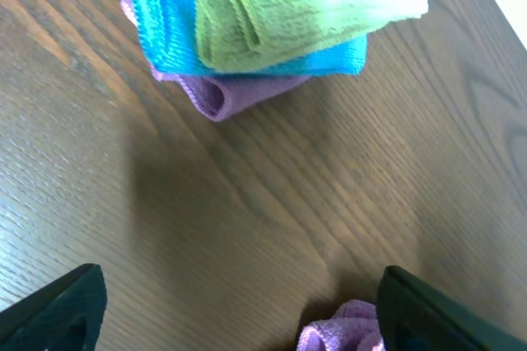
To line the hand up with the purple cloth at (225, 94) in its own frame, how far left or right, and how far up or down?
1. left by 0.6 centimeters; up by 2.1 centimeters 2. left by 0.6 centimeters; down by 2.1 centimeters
1.
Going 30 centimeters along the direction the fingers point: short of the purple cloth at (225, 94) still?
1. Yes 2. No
2.
